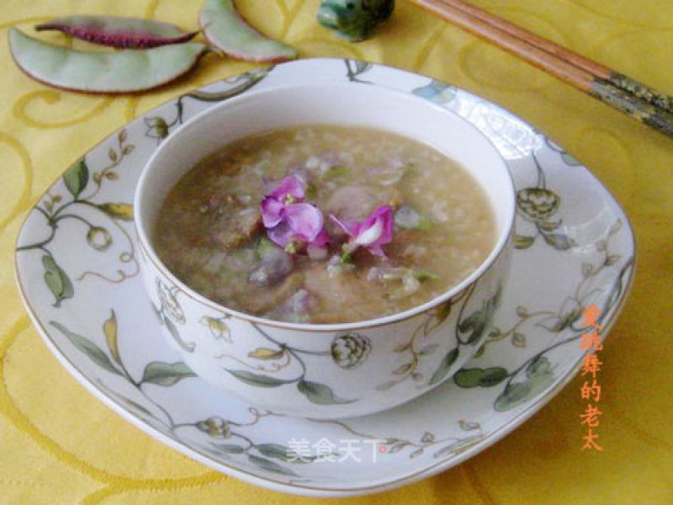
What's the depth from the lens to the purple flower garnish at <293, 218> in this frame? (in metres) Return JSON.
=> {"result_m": 0.413}
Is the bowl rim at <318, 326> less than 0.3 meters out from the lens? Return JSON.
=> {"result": false}
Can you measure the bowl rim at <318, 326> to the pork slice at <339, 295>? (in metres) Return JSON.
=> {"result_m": 0.041}
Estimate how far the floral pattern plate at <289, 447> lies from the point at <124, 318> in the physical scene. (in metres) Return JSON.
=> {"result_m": 0.078}
